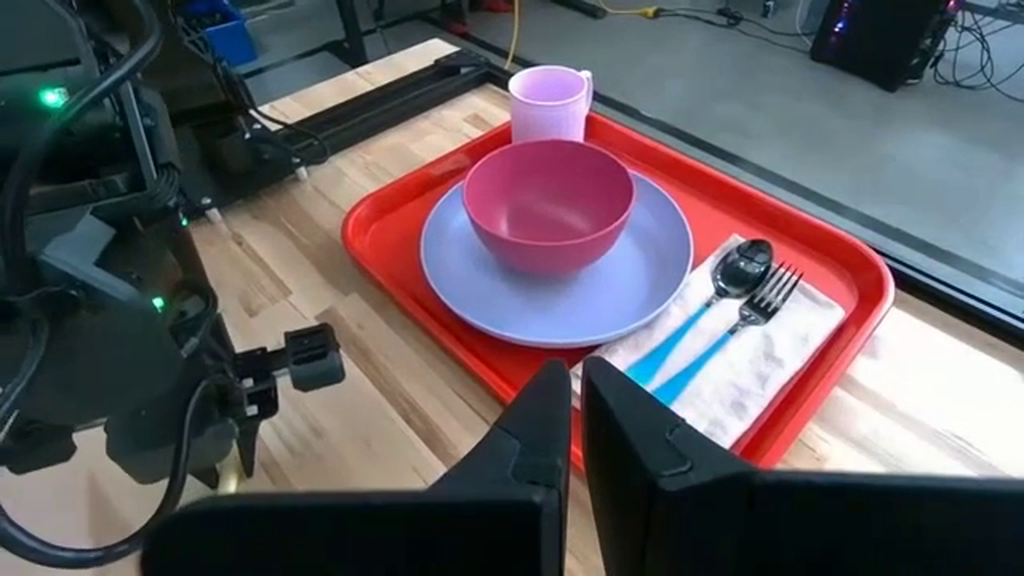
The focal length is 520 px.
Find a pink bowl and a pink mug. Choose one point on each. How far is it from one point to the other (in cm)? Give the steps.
Pink bowl: at (549, 192), depth ~ 50.7 cm
Pink mug: at (549, 88), depth ~ 57.9 cm
Gap across the image ~ 13.0 cm
Depth gap = 57.9 - 50.7 = 7.2 cm
Straight-line distance = sqrt(gap across the image**2 + depth gap**2) = sqrt(13.0**2 + 7.2**2) = 14.9 cm
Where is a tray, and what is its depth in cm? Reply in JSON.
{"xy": [727, 208], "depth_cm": 55.6}
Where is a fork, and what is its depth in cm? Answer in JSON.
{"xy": [765, 301], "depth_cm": 45.4}
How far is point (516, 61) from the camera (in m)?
2.821
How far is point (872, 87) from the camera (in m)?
2.520
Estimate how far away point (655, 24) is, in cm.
311.8
